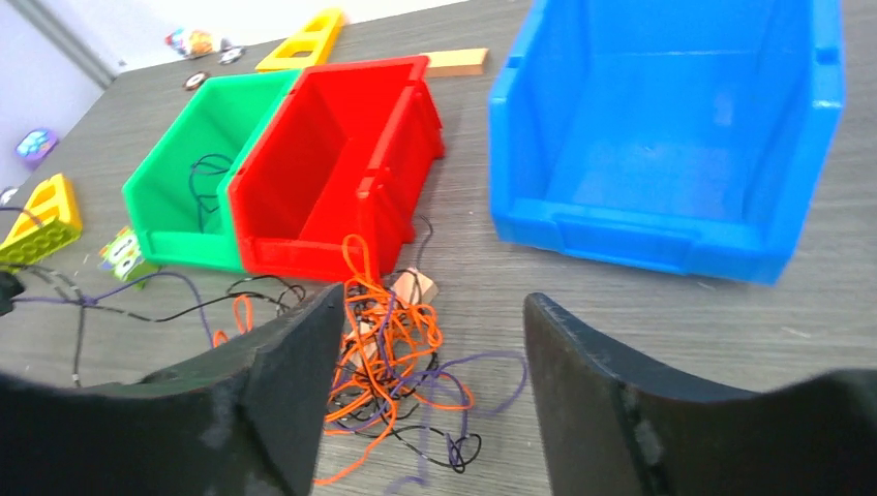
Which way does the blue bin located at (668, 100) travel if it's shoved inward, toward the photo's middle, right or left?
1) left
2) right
1)

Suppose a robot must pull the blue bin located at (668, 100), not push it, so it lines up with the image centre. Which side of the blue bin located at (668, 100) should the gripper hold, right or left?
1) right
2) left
2)

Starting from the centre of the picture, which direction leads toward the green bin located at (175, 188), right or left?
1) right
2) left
2)

